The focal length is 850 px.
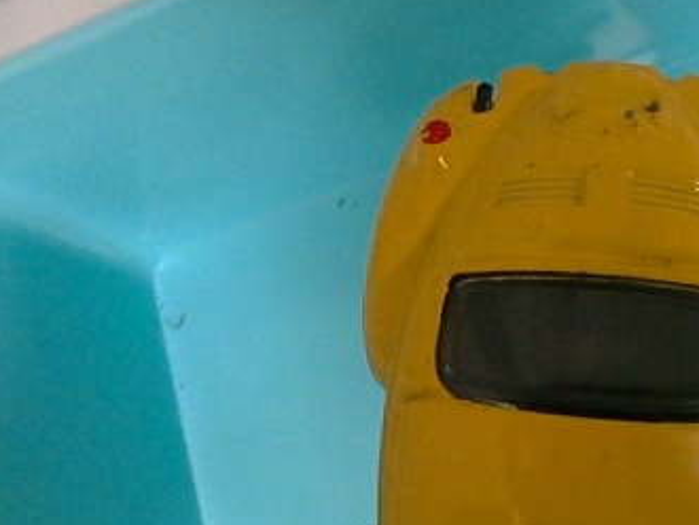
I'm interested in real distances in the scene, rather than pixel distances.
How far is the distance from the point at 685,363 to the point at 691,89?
0.032 metres

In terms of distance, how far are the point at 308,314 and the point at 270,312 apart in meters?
0.013

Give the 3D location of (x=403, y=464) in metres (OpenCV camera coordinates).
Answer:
(0.005, 0.018, 0.073)

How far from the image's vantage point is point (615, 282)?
0.232 feet

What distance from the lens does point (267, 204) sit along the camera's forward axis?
0.272m

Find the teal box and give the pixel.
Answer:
(47, 477)

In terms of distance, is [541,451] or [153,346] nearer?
[541,451]

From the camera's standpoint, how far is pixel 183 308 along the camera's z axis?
0.921 ft

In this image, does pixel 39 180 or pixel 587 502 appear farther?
pixel 39 180

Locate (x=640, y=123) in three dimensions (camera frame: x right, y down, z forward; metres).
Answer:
(0.027, -0.013, 0.078)

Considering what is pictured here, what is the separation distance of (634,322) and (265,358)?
0.671 ft

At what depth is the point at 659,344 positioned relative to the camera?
2.69 inches

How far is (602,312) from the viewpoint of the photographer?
0.070 m

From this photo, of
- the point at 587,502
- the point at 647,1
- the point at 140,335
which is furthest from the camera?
the point at 140,335

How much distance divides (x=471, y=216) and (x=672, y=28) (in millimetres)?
175

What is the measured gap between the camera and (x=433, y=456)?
7.2 centimetres

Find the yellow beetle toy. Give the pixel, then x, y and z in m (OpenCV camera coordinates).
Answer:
[585,477], at (0.020, 0.018, 0.068)

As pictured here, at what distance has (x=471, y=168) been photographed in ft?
0.275

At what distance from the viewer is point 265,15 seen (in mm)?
189
